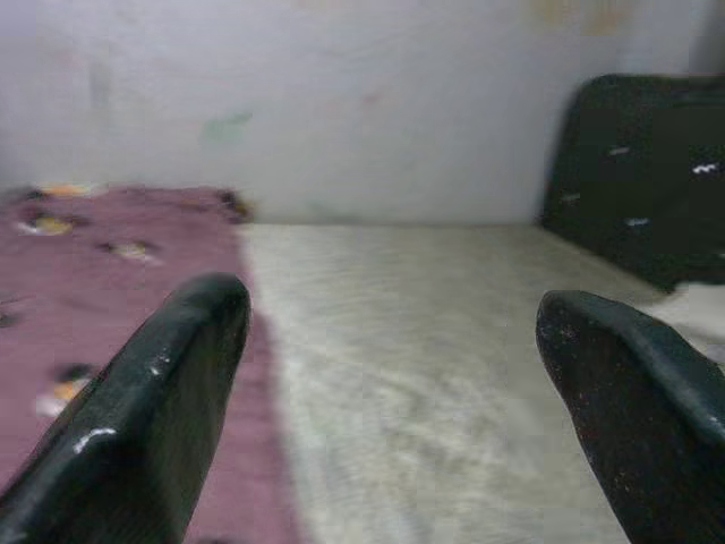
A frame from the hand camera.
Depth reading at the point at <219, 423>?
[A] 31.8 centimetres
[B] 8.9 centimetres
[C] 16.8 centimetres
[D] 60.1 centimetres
B
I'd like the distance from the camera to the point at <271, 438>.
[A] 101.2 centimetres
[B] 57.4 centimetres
B
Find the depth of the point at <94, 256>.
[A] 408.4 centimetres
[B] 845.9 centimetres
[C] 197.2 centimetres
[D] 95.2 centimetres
D
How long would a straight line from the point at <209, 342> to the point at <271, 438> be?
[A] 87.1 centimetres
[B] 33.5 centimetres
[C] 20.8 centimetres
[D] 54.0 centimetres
D
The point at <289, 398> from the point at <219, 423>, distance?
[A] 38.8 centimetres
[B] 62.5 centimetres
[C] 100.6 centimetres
B
